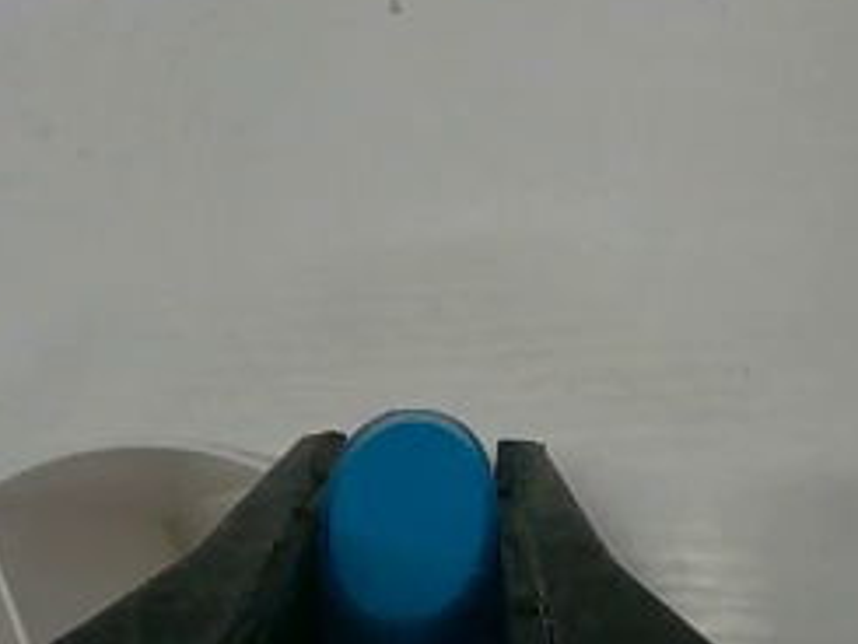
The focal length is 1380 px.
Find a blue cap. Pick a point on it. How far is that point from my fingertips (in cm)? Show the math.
Where the fingertips would meet: pixel (417, 478), depth ≈ 14.9 cm
Blue cap: pixel (414, 582), depth ≈ 10.2 cm
Ahead = object depth − fingertip depth = 10.2 − 14.9 = -4.7 cm
Right of the fingertips ≈ 0.2 cm
Down from the fingertips ≈ 0.2 cm
Straight-line distance = √(ahead² + right² + down²) = √((-4.7)² + 0.2² + 0.2²) = 4.7 cm
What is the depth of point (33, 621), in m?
0.259
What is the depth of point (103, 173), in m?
0.374
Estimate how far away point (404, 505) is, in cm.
11.5
